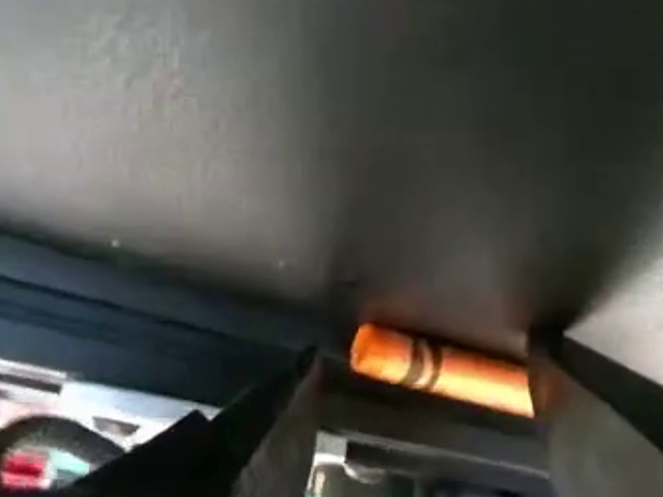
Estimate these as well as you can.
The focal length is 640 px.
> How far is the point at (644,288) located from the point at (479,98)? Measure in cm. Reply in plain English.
As the crow flies, the point at (644,288) to the point at (479,98) is 4.3 centimetres.
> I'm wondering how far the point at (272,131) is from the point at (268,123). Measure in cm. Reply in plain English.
Straight-line distance, the point at (268,123) to the point at (272,131): 0.1 centimetres.
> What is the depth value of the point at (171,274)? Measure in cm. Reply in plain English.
The camera depth at the point at (171,274) is 10.8 centimetres.
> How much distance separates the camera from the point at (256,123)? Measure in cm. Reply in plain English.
The depth of the point at (256,123) is 6.2 centimetres.
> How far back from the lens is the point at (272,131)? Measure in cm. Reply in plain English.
In this image, the depth of the point at (272,131) is roughly 6.3 centimetres.
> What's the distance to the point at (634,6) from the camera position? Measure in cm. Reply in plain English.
The distance from the camera to the point at (634,6) comes out to 4.1 centimetres.
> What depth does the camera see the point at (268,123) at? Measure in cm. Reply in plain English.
The camera sees the point at (268,123) at a depth of 6.2 centimetres.
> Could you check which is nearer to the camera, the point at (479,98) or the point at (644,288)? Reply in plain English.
Of the point at (479,98) and the point at (644,288), the one in front from the camera's view is the point at (479,98).
